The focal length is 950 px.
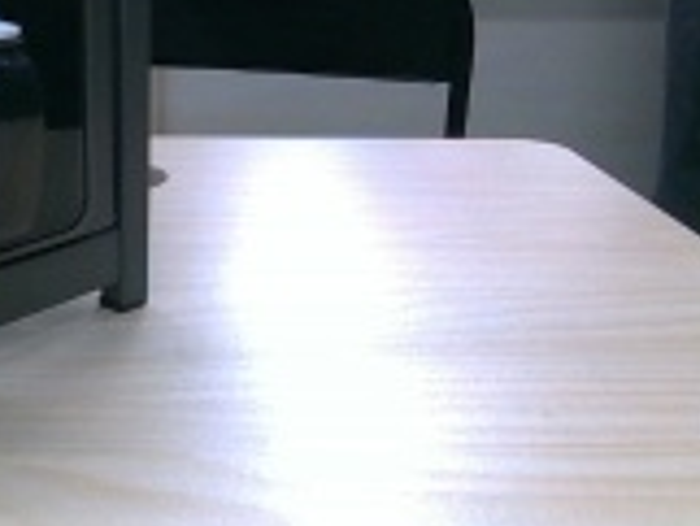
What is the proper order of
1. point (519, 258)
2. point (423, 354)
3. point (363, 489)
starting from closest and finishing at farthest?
point (363, 489), point (423, 354), point (519, 258)

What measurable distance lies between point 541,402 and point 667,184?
1262mm

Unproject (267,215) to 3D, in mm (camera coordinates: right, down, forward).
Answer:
(-29, -17, 326)

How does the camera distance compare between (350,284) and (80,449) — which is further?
(350,284)

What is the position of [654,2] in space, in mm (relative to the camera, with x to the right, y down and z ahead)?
(488, -431, 1644)

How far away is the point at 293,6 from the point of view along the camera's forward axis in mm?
914

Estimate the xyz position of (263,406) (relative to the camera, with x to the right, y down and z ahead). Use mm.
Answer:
(-18, 29, 197)

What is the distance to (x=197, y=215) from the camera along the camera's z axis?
32.2cm

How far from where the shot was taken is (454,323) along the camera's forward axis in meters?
0.25

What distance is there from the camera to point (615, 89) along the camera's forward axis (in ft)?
5.55

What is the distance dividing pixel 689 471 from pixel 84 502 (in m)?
0.11

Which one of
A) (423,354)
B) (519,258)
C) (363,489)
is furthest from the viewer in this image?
(519,258)

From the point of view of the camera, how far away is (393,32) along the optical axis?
0.88 m

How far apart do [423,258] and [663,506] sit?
128mm

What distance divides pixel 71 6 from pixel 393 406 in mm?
106

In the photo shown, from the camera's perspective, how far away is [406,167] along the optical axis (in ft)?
1.30

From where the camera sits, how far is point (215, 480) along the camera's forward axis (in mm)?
170

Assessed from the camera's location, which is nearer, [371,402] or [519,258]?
[371,402]

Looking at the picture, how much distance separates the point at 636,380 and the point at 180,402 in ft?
0.33

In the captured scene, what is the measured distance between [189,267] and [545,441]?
119 mm

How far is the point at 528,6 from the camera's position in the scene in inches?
64.56

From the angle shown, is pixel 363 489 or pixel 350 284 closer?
pixel 363 489

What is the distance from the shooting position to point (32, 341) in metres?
0.22
